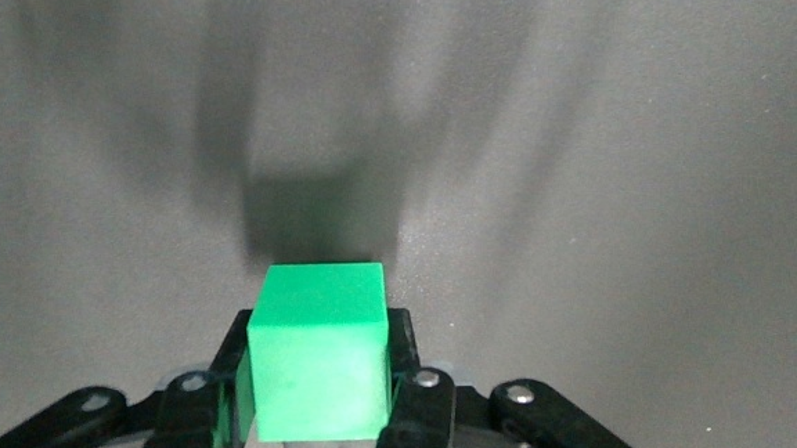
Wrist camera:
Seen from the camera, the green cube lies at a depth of 13.6 cm.
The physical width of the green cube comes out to 3.5 cm.
